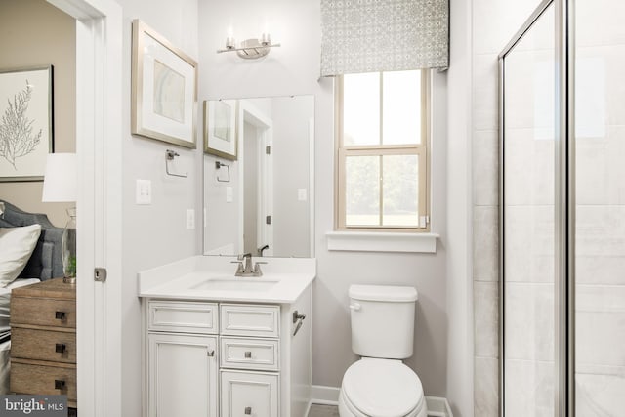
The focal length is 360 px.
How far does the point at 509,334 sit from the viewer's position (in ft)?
4.95

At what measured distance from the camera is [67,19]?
97.0 inches

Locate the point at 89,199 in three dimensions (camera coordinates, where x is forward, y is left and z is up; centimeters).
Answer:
(151, 95, 4)

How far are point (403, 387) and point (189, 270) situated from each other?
1357mm

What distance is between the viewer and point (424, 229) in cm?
212

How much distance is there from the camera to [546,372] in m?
1.25

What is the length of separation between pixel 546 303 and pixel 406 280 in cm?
92

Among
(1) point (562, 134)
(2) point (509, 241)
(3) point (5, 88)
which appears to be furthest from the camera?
(3) point (5, 88)

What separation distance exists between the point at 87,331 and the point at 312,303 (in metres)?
1.18

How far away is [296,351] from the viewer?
174 centimetres

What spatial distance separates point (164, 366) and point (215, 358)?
269 millimetres

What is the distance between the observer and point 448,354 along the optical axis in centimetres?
202

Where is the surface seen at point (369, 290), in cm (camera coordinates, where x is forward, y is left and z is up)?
(201, -32, -46)

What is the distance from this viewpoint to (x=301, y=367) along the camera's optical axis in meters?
1.88

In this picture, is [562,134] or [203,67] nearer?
[562,134]

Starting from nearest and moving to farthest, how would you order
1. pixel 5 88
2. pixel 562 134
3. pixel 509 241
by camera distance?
pixel 562 134 < pixel 509 241 < pixel 5 88

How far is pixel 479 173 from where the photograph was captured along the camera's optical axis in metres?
1.62

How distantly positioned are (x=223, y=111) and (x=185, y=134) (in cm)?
31

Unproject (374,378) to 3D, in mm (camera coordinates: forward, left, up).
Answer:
(1616, -281, -771)

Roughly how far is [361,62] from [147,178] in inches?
52.5

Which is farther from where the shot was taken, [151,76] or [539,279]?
[151,76]

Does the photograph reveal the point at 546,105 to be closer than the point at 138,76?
Yes

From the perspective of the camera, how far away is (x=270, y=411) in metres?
1.57
